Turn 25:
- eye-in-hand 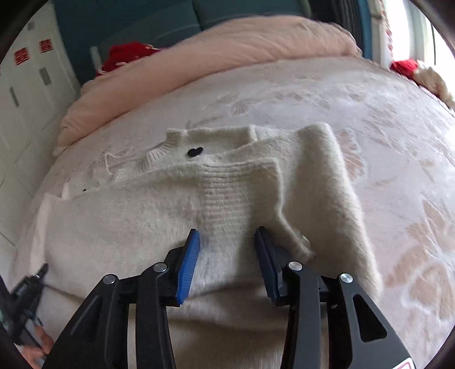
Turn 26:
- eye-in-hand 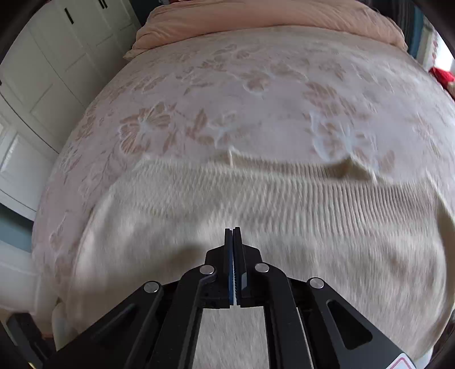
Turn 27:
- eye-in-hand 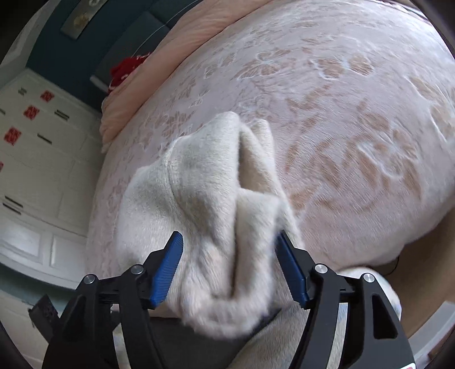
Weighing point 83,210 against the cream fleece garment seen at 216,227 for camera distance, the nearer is the cream fleece garment seen at 216,227.
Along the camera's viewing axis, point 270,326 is 129 mm out.
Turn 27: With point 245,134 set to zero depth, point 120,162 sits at 445 mm.
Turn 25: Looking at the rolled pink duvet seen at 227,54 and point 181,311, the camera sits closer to point 181,311.
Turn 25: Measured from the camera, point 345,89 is 290 mm away.
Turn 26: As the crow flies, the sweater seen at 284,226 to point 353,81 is 353 mm.
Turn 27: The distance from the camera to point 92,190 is 1285 mm.
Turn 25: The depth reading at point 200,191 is 143 mm.
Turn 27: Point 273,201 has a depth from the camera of 132 mm.
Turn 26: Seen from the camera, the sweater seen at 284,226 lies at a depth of 154 mm.
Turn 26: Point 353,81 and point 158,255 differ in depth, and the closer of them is point 158,255.
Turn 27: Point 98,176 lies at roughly 1395 mm from the camera.
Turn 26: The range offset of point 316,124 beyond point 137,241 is 49 mm.
